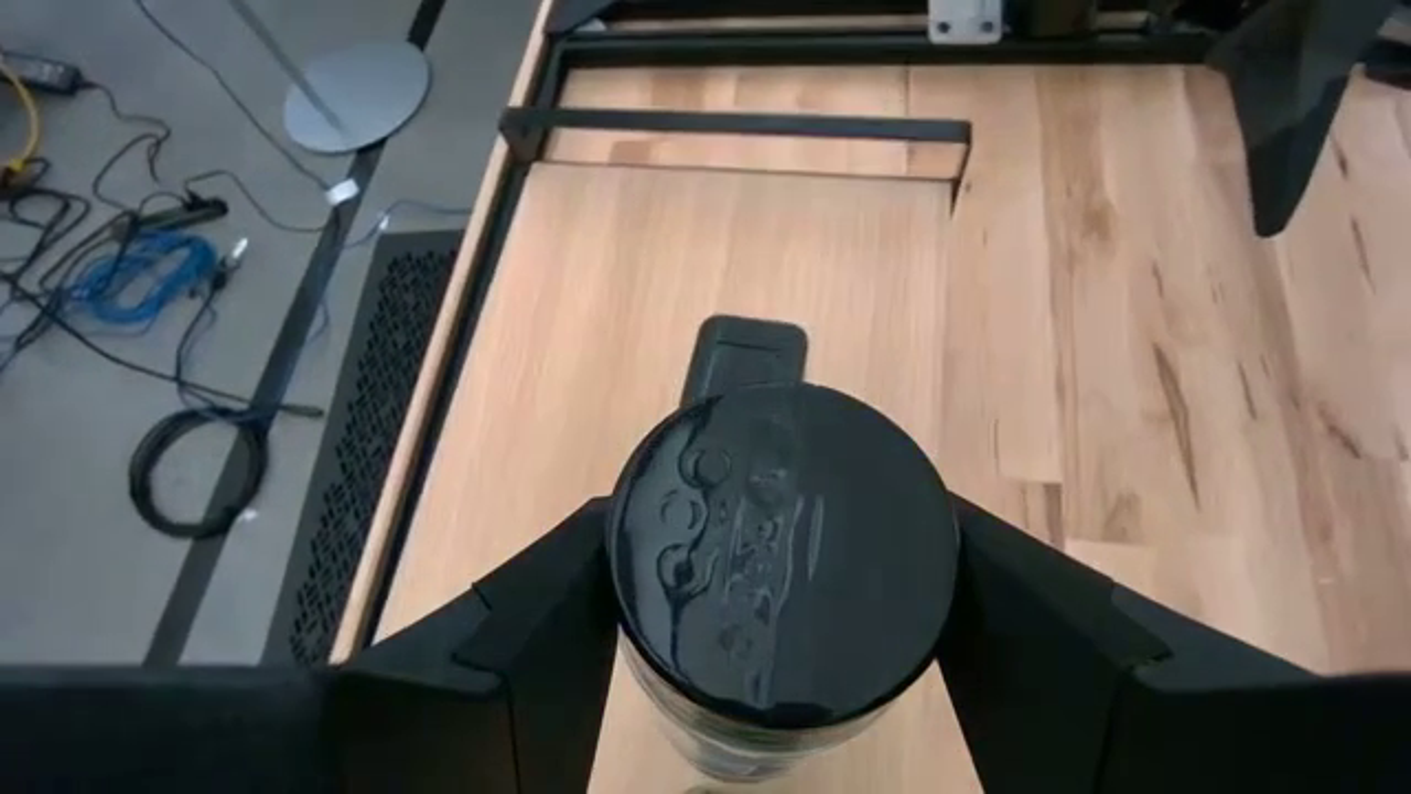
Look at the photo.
will need to grip the black lid, how wide is it
Roughly is fine. -> 4 cm
